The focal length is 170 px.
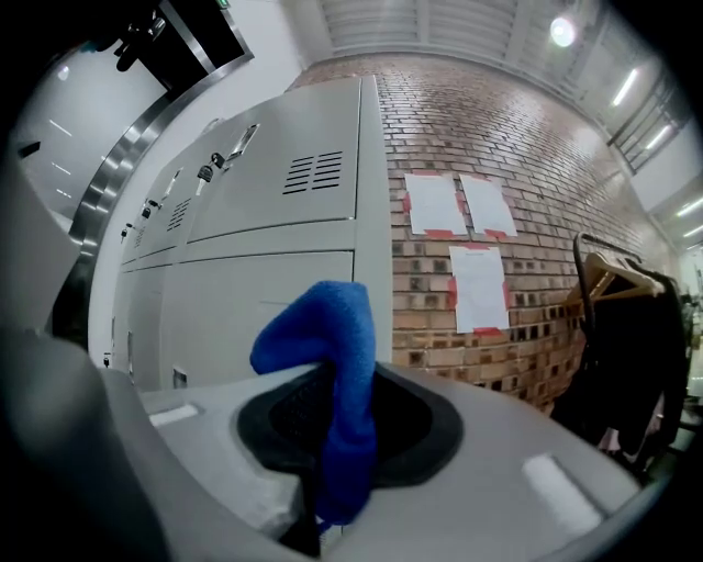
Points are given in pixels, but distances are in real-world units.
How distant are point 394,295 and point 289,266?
0.458 meters

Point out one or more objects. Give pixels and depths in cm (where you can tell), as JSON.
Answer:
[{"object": "clothes rack", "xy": [627, 329]}, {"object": "cloth", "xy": [341, 375], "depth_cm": 9.3}, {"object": "door", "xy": [253, 302], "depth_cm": 14.5}, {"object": "brick wall", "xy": [515, 144]}]

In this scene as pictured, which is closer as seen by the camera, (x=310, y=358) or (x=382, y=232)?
(x=310, y=358)

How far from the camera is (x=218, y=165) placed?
195mm

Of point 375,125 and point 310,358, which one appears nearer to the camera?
point 310,358

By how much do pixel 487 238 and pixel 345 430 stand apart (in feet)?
2.427

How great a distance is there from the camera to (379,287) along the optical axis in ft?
0.419

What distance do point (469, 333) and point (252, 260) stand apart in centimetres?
62.5

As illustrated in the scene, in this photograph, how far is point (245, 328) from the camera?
141mm

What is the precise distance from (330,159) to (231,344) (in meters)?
0.234

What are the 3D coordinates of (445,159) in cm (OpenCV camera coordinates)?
(45.3, -58.9, 64.8)

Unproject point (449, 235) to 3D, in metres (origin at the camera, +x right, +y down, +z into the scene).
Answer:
(0.363, -0.165, 0.562)

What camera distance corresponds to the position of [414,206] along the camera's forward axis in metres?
0.610

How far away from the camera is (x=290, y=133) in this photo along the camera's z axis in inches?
8.21

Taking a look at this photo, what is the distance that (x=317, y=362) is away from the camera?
0.099 meters

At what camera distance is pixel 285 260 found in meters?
0.149

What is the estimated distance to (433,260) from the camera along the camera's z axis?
55.3cm

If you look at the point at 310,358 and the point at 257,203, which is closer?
the point at 310,358
